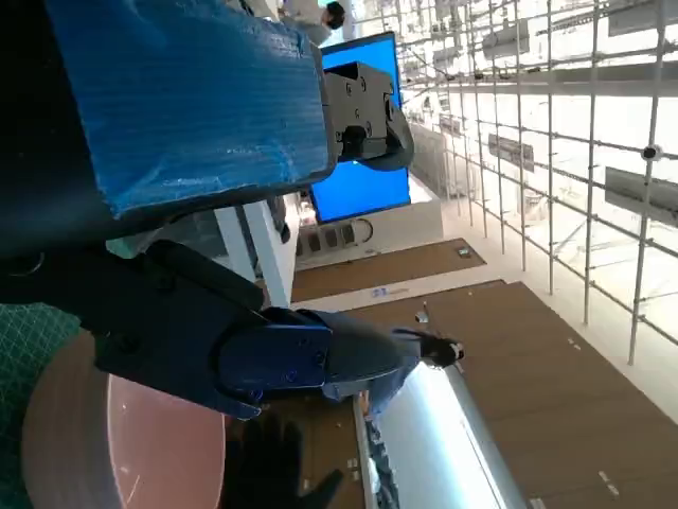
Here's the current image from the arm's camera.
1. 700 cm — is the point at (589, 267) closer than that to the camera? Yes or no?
Yes
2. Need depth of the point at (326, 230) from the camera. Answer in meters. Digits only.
4.945
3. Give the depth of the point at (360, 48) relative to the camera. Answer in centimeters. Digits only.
119.7
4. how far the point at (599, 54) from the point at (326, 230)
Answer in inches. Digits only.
120.6
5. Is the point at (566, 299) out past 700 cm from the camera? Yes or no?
No
